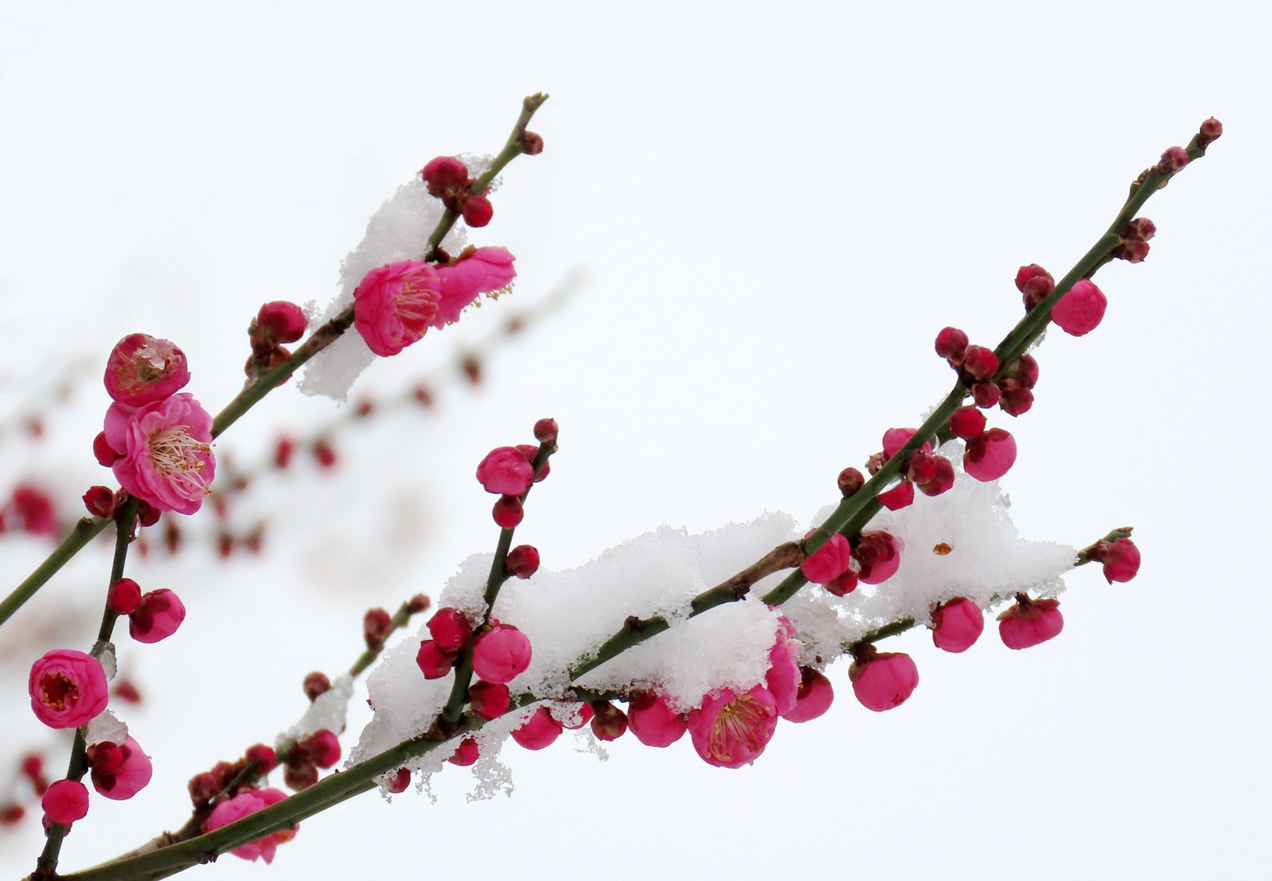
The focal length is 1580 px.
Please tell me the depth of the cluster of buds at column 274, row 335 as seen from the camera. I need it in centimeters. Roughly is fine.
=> Roughly 28 centimeters.
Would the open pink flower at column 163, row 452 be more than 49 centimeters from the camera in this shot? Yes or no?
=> No.
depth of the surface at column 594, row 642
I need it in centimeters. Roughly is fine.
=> Somewhere near 27 centimeters.
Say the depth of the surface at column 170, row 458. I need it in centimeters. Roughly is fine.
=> Looks like 27 centimeters.
